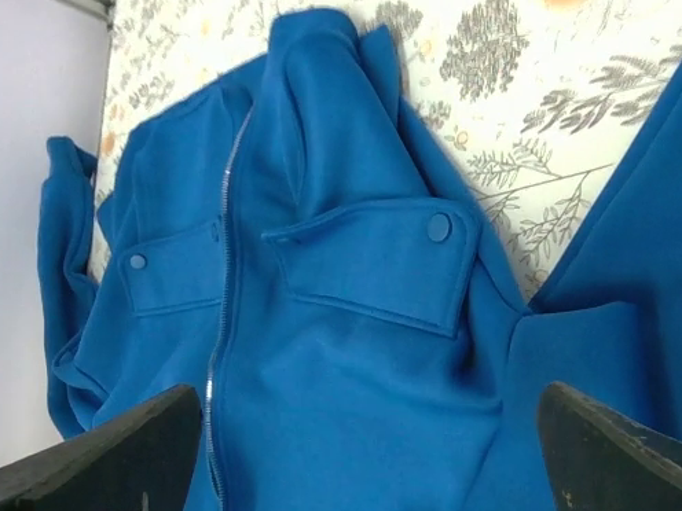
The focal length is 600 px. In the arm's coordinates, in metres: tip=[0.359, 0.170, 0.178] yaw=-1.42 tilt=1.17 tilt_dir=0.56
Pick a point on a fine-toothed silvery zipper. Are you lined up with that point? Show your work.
Fine-toothed silvery zipper: pixel (226, 182)
Where the gripper would land if lowered straight down: (617, 398)
Error right in the image: about -0.249 m
Error up in the image: about 0.155 m
Image right, in the arm's axes = (cos(yaw), sin(yaw)) = (cos(-1.42), sin(-1.42)) = (0.150, -0.989)
Image up, in the arm's axes = (-sin(yaw), cos(yaw)) = (0.989, 0.150)
Move = error right * image right + error up * image up = -0.249 * (0.150, -0.989) + 0.155 * (0.989, 0.150) = (0.116, 0.270) m
Target = tip + move = (0.359, 0.170) + (0.116, 0.270) = (0.475, 0.440) m
Length of the move = sqrt(0.116^2 + 0.270^2) = 0.294 m
Lined up (within 0.02 m)? 0.294 >= 0.02, so no
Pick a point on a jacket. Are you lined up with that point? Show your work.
Jacket: pixel (307, 291)
Where the gripper would land if lowered straight down: (617, 398)
Error right in the image: about -0.205 m
Error up in the image: about 0.075 m
Image right, in the arm's axes = (cos(yaw), sin(yaw)) = (cos(-1.42), sin(-1.42)) = (0.150, -0.989)
Image up, in the arm's axes = (-sin(yaw), cos(yaw)) = (0.989, 0.150)
Move = error right * image right + error up * image up = -0.205 * (0.150, -0.989) + 0.075 * (0.989, 0.150) = (0.043, 0.214) m
Target = tip + move = (0.359, 0.170) + (0.043, 0.214) = (0.402, 0.384) m
Length of the move = sqrt(0.043^2 + 0.214^2) = 0.218 m
Lined up (within 0.02 m)? 0.218 >= 0.02, so no
